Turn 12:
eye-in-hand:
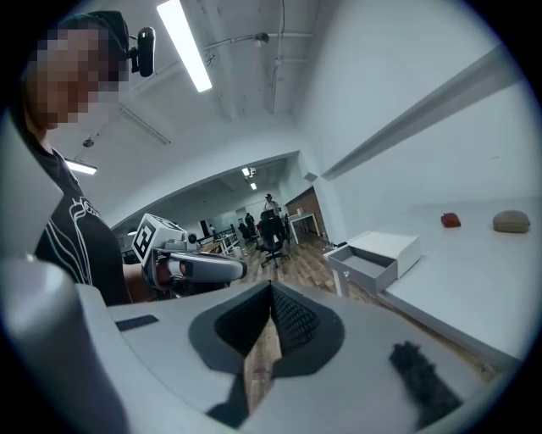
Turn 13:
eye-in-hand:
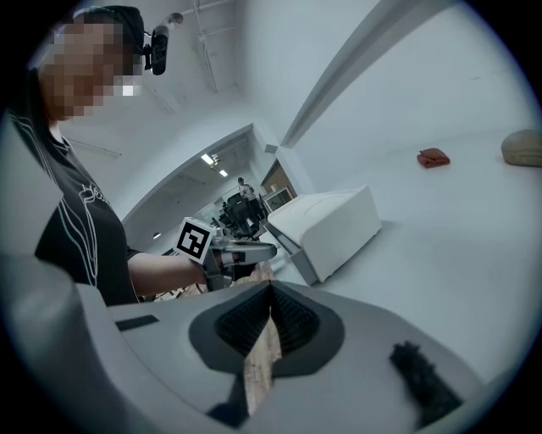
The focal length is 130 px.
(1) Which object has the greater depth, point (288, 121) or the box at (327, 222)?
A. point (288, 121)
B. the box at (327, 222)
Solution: A.
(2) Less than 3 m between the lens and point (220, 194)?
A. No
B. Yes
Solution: A.
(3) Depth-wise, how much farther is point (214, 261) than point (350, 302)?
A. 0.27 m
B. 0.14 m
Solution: B.
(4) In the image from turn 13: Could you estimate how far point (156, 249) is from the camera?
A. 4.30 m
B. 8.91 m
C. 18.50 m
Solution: A.
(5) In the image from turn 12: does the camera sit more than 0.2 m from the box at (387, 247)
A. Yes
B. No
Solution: A.
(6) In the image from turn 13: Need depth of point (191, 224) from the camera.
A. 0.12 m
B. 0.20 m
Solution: B.
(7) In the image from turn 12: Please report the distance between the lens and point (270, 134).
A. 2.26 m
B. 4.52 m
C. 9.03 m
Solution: A.
